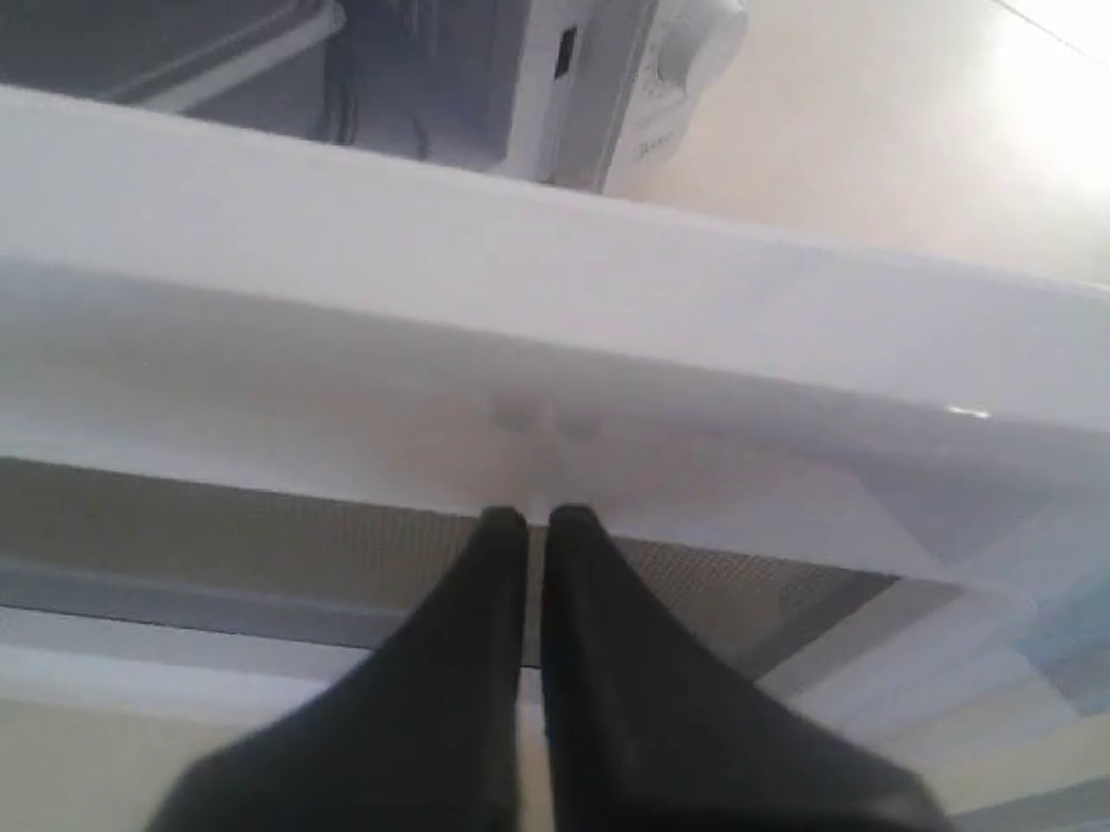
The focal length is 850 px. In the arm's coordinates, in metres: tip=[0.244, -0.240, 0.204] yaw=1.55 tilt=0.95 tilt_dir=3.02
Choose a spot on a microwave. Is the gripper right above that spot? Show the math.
Microwave: pixel (573, 94)
Where the gripper would land: (467, 812)
Error right in the picture ≈ 0.023 m
Error up in the picture ≈ 0.269 m
Picture right, in the arm's axes = (cos(yaw), sin(yaw)) = (cos(1.55), sin(1.55)) = (0.021, 1.000)
Picture up, in the arm's axes = (-sin(yaw), cos(yaw)) = (-1.000, 0.021)
Move = error right × picture right + error up × picture up = 0.023 × (0.021, 1.000) + 0.269 × (-1.000, 0.021) = (-0.269, 0.029) m
Target = tip + move = (0.244, -0.240) + (-0.269, 0.029) = (-0.025, -0.211) m
Distance to move = √((-0.269)² + 0.029²) = 0.271 m
Lined up (within 0.02 m)? 0.271 ≥ 0.02, so no
